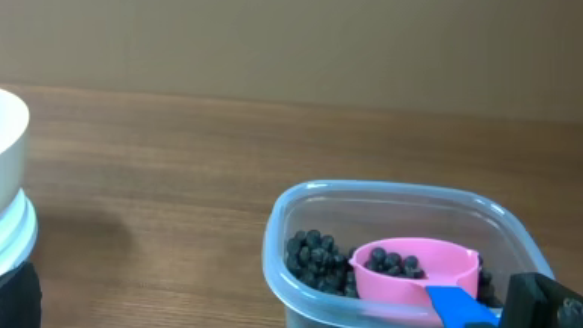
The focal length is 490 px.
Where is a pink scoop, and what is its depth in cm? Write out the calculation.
Pixel: (446, 260)
Edge pixels: (354, 272), (478, 272)
Apparent size = 478 - 354 = 124 px
Physical size ≈ 7.3 cm
Distance = focal length · physical size / apparent size = 490 · 7.3 / 124 = 28.8 cm
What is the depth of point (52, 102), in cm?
60.2
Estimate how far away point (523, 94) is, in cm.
61.8
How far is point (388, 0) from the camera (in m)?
0.58
